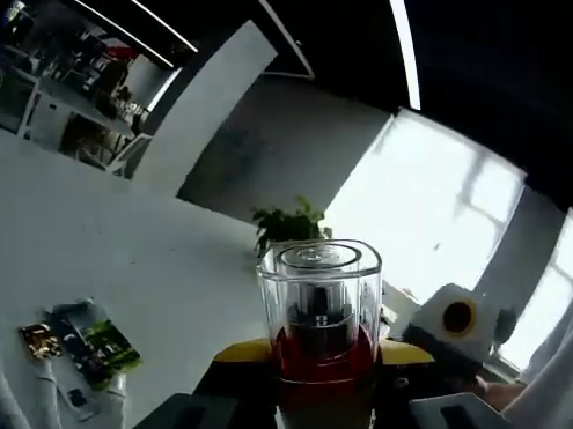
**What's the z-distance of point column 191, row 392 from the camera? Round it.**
1 foot.

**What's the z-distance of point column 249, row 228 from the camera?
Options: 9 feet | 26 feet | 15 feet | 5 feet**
5 feet

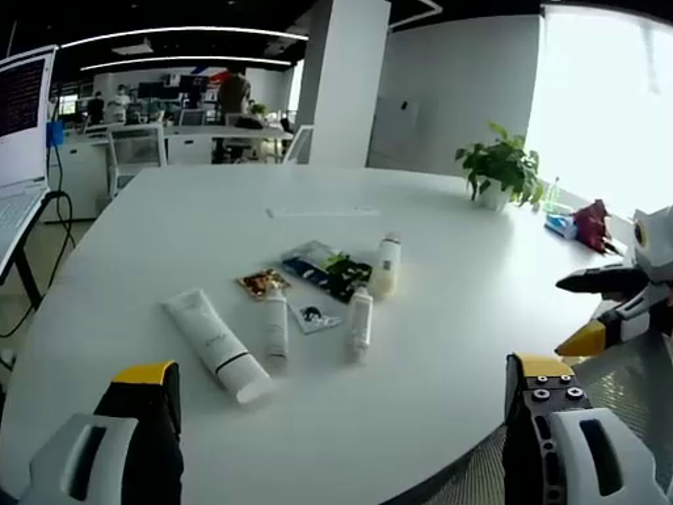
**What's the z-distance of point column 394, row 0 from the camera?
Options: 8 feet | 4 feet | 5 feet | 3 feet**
8 feet

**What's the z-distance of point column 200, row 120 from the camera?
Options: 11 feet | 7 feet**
11 feet

